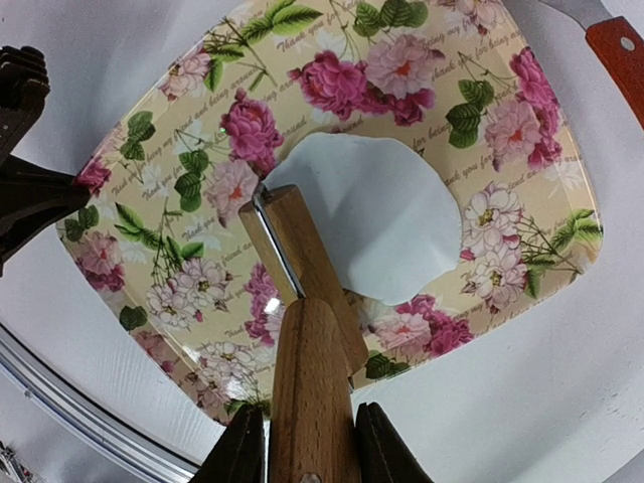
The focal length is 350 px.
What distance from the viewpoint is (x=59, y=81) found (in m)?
0.17

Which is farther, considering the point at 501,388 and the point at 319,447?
the point at 501,388

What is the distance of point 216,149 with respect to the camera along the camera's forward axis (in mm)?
175

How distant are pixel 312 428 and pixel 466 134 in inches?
5.71

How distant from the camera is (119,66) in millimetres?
167

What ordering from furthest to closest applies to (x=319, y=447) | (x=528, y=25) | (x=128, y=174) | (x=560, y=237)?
(x=128, y=174)
(x=560, y=237)
(x=528, y=25)
(x=319, y=447)

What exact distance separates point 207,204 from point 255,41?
9.2cm

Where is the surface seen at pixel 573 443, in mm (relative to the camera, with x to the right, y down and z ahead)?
(239, 186, 221)

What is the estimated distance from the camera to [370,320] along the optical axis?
199mm

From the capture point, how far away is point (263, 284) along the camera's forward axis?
0.20 metres

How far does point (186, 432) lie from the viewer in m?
0.28

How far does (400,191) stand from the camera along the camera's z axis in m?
0.17

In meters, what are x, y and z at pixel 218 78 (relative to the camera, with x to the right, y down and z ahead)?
(-0.050, -0.085, 0.162)

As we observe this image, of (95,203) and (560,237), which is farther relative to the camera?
(95,203)

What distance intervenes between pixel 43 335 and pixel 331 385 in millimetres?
338

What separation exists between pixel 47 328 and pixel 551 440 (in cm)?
48.5

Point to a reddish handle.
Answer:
(614,50)

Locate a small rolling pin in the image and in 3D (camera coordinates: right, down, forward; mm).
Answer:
[302,262], at (-5, 9, 151)

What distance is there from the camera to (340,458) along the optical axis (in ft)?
0.24
